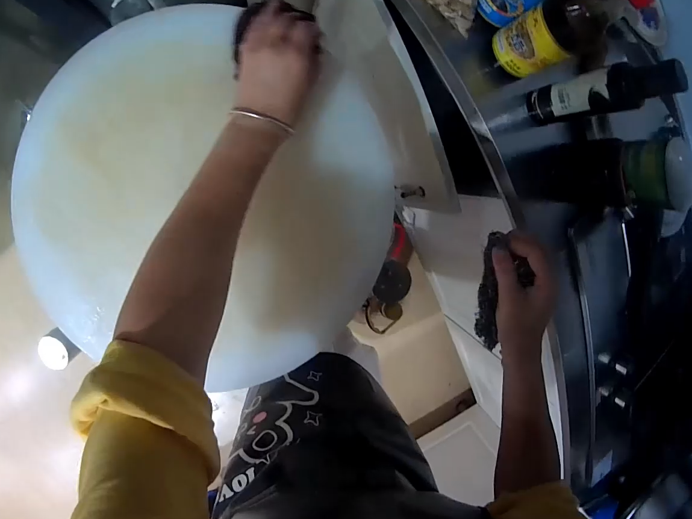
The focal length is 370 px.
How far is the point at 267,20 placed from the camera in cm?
27.8

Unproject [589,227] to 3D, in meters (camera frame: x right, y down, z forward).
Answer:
(0.357, -0.044, 0.450)

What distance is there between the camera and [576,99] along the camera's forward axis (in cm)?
32.5

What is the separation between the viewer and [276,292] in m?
0.373

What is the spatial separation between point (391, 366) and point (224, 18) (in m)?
1.206

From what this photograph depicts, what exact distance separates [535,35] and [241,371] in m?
0.482

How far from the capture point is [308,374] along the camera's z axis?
0.680 m

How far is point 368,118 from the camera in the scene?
36.3 centimetres

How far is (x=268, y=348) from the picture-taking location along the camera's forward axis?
0.381 metres

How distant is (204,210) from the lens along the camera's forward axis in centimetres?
24.5

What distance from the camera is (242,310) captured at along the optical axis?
37.1 cm

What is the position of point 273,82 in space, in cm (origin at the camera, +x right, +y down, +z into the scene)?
(-5.2, -14.0, 26.5)

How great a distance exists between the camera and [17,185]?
27.8cm

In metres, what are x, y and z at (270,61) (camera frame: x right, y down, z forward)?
(-0.054, -0.158, 0.261)

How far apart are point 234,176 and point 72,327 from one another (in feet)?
0.897
